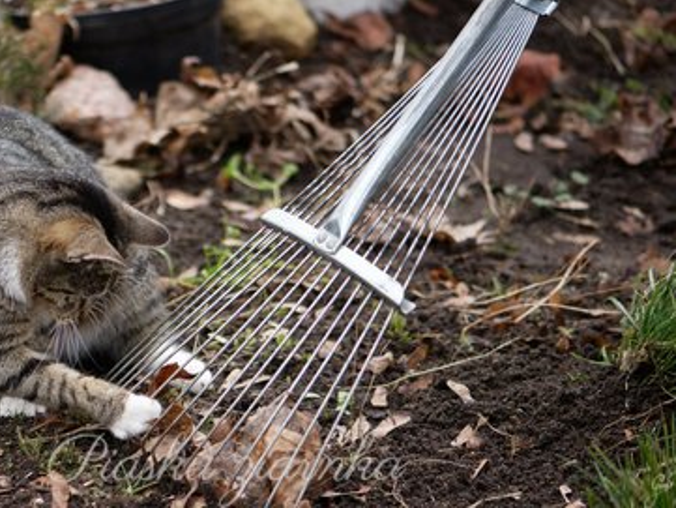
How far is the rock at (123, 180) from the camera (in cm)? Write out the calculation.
Endpoints: (98, 162), (137, 193)
Real span ≈ 20.4 cm
Apparent span = √((137 - 98)² + (193 - 162)²) = 50 px
Focal length ≈ 1250 px
Depth = focal length · real span / apparent span = 1250 · 20.4 / 50 = 510.0 cm
